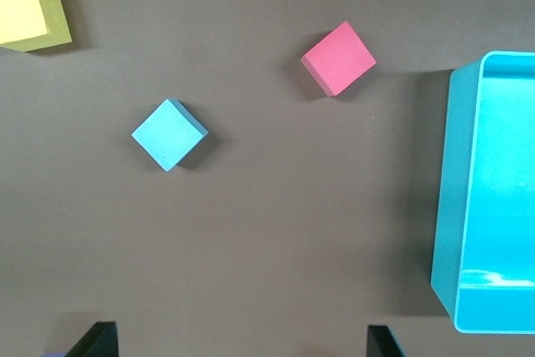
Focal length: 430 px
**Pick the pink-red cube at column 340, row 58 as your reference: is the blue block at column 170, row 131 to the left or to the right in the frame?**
Left.

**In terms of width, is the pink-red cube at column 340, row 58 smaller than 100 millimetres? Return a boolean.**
True

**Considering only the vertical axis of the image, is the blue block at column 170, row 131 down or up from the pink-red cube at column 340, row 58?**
Down.

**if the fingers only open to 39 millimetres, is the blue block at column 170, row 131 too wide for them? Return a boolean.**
True

